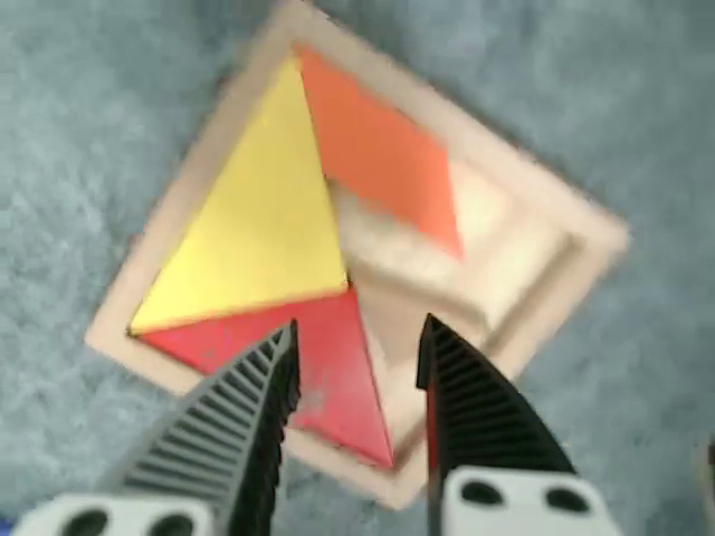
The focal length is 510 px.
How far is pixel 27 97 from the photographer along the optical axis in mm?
133

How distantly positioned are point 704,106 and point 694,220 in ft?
0.102

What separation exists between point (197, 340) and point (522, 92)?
11.4cm

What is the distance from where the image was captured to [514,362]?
15.3 cm

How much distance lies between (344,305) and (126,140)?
76mm

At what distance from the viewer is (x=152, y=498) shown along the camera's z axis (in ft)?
0.239

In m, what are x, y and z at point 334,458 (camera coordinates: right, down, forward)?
(-0.004, 0.064, 0.168)

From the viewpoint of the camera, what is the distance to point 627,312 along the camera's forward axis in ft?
0.494

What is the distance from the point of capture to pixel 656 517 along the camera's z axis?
181mm

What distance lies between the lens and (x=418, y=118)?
132mm

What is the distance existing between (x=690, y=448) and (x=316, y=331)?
5.21 inches

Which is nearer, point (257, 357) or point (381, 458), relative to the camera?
point (257, 357)

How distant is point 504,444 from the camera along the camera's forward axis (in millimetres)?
85

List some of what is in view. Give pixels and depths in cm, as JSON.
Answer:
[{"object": "seated red triangle", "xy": [334, 374], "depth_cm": 15.3}, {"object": "tray", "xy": [606, 236], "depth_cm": 14.4}]

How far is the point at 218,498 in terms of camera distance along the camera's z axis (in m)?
0.076

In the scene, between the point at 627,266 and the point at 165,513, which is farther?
the point at 627,266

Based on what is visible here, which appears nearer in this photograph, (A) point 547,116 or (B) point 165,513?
(B) point 165,513

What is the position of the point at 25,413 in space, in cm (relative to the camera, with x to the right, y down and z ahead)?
(-10.9, 5.1, 17.3)
